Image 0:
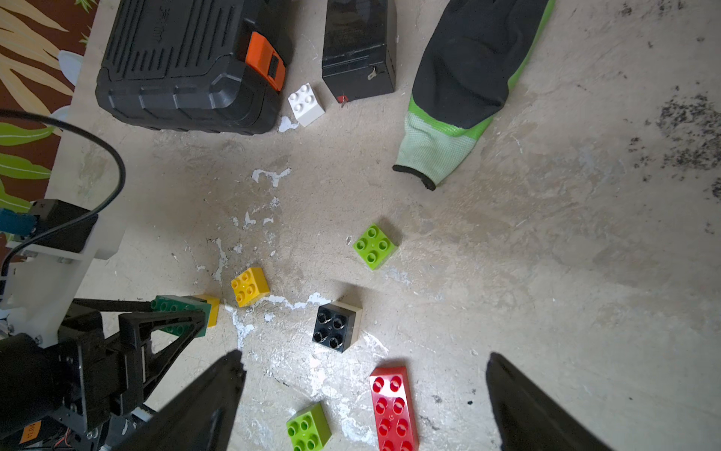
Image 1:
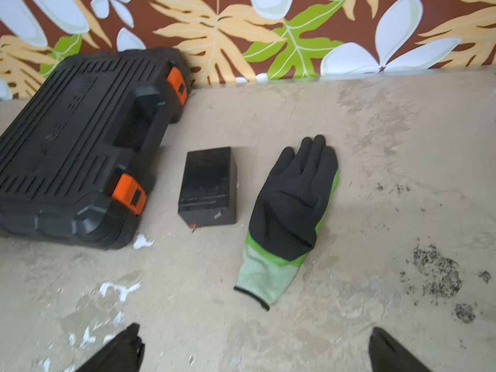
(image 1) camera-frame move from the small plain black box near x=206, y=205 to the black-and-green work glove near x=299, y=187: 12cm right, 2cm up and 2cm forward
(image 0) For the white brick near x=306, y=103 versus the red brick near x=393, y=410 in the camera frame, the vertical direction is up.
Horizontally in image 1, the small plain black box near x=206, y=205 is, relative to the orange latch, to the right.
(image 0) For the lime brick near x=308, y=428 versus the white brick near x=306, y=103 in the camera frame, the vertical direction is down.
